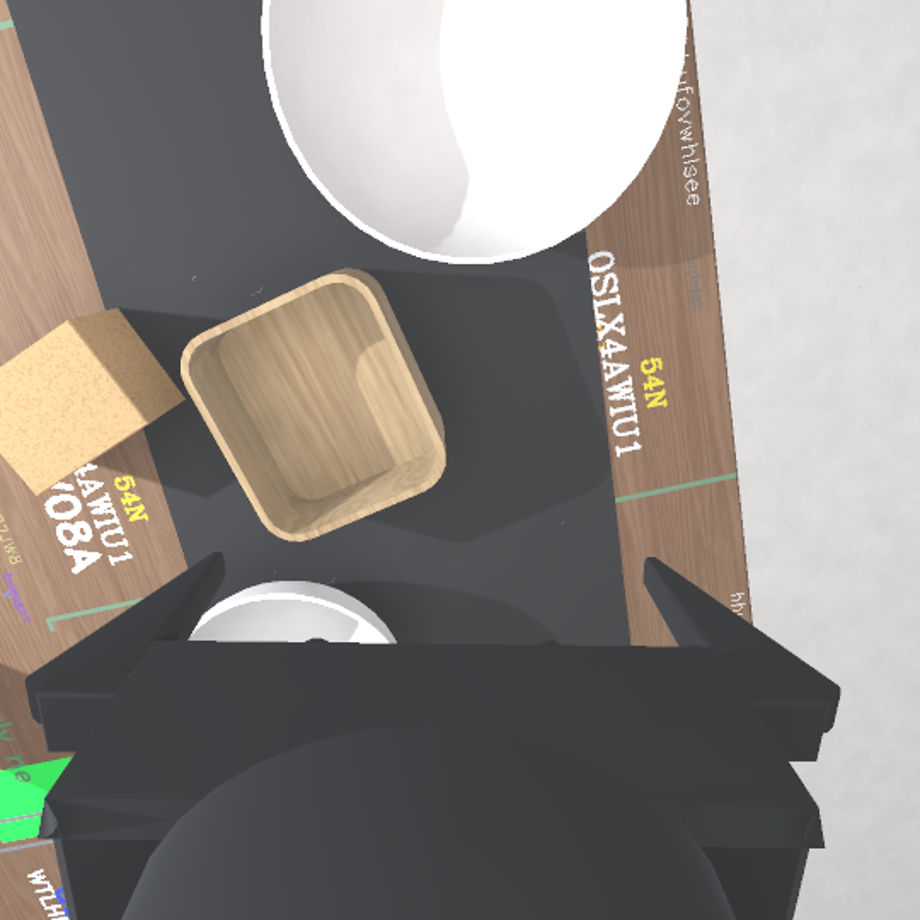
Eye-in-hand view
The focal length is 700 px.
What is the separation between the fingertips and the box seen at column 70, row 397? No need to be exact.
Distance is 11 inches.
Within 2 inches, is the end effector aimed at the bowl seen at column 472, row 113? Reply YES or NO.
NO.
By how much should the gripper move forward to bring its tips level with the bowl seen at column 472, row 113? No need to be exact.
That'd be 11 inches.
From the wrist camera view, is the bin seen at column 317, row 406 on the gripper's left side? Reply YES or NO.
YES.
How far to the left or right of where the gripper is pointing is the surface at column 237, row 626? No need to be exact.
It comes to 5 inches to the left.
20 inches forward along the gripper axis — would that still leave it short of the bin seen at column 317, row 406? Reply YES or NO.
NO.
